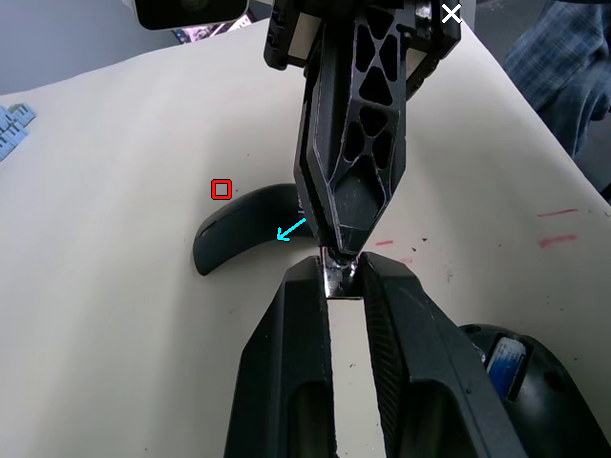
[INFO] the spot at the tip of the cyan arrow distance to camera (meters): 0.25
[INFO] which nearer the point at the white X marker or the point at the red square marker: point at the white X marker
